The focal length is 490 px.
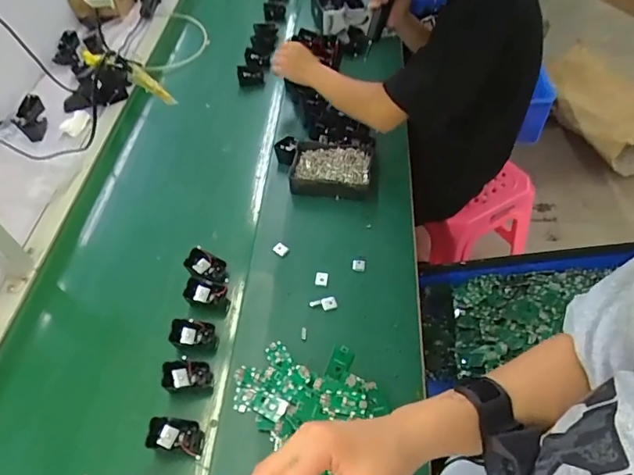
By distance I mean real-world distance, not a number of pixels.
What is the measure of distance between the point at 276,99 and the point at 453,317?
2.158 feet

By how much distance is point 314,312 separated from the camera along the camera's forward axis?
81.2cm

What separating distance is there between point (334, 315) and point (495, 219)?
721 millimetres

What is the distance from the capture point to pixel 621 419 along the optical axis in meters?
0.258

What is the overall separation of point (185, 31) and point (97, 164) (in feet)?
1.869

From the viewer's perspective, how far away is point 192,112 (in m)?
1.244

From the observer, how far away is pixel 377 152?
3.443 ft

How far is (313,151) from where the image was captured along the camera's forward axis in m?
1.035

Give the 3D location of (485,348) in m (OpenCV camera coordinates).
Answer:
(0.333, 0.218, 0.956)

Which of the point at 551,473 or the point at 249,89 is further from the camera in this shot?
the point at 249,89

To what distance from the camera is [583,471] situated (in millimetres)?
263

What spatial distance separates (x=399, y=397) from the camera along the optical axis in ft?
2.329

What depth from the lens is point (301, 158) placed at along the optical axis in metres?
1.024

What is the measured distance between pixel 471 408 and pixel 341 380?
0.368 m

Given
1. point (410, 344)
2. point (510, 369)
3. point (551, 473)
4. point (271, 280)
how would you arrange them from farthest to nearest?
point (271, 280)
point (410, 344)
point (510, 369)
point (551, 473)

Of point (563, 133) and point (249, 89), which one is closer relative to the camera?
point (249, 89)

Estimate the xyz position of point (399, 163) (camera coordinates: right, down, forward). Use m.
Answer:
(0.183, -0.165, 1.083)

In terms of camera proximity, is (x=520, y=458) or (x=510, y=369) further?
(x=510, y=369)

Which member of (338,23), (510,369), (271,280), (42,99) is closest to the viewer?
(510,369)

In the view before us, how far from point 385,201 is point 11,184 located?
83.3 centimetres

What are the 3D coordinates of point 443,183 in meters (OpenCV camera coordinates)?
(0.319, -0.137, 1.221)

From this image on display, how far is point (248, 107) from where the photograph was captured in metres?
1.239

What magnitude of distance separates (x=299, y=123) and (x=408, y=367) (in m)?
0.657
